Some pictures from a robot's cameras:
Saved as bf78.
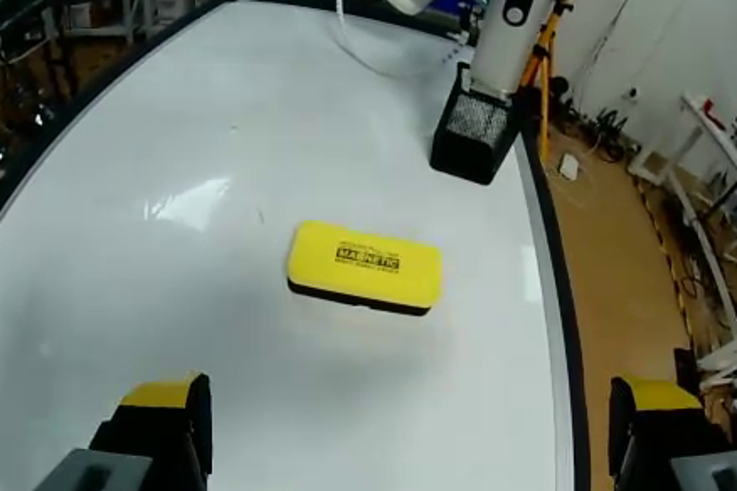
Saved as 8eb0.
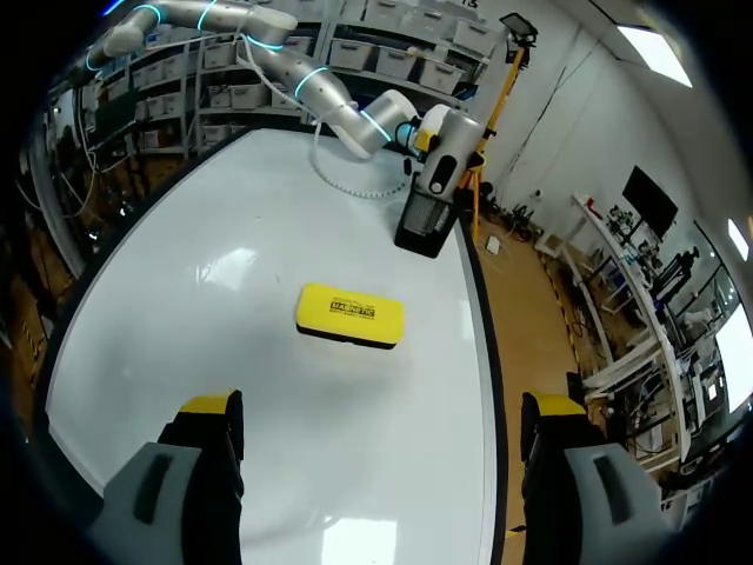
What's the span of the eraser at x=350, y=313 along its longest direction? About 11.5 cm.
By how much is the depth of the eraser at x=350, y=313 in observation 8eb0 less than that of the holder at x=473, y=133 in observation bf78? 8.8 cm.
